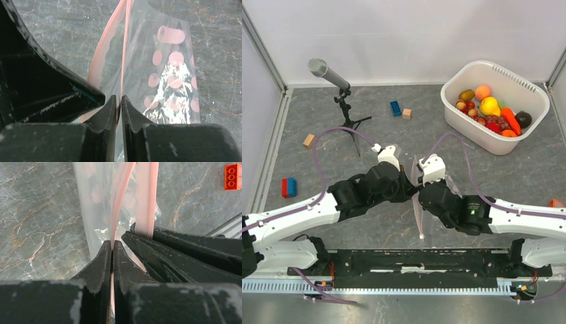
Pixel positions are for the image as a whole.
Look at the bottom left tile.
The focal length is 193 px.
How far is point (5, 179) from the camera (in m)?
0.225
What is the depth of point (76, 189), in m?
0.275
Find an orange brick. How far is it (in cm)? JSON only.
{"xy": [234, 176], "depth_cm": 47.7}
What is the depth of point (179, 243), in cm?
12.8
